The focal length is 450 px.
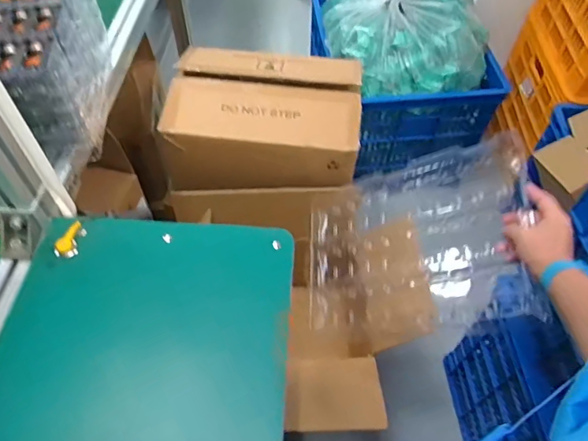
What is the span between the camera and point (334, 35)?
1.453 meters

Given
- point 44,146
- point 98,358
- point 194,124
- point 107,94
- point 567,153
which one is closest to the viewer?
point 98,358

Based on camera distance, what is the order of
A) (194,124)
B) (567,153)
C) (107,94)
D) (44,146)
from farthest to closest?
1. (567,153)
2. (194,124)
3. (107,94)
4. (44,146)

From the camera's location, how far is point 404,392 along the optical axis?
111.3 cm

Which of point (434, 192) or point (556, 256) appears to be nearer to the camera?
point (556, 256)

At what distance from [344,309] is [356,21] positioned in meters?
1.000

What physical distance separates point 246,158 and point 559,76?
1147 millimetres

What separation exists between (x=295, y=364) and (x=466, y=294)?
37.7cm

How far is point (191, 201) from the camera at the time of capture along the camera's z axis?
95.0cm

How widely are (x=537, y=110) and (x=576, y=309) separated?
1.335 meters

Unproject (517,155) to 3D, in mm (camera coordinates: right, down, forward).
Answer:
(319, -92, 662)

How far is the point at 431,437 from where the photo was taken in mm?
1085

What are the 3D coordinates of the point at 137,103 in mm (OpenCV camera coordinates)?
(-356, -263, 1019)

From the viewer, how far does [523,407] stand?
2.806ft

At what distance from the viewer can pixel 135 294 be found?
54.8 centimetres

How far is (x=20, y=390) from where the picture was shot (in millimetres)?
456

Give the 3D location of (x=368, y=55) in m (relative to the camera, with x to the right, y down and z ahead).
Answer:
(0.218, -0.487, 1.370)

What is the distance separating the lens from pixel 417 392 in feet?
3.648

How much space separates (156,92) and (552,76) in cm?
128.0

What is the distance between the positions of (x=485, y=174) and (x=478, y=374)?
0.588 meters

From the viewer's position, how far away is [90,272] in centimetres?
53.2

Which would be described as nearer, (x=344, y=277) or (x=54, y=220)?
(x=54, y=220)

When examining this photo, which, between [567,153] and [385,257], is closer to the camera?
[385,257]
